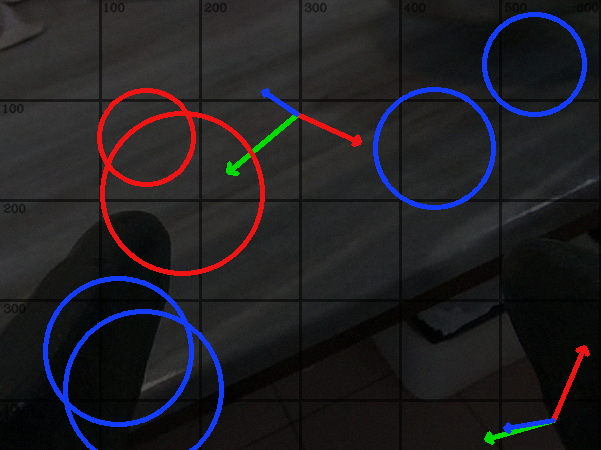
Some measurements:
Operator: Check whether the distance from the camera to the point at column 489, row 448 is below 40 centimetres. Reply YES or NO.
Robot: NO
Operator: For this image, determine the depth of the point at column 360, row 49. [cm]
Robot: 32.5 centimetres
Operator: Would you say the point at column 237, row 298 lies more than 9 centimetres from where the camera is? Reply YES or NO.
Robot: YES
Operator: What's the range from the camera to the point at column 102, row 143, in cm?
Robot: 28.0 centimetres
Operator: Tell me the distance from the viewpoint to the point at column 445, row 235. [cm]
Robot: 19.9 centimetres
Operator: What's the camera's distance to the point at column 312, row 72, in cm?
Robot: 31.0 centimetres
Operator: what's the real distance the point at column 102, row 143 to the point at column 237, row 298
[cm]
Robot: 14.3 centimetres
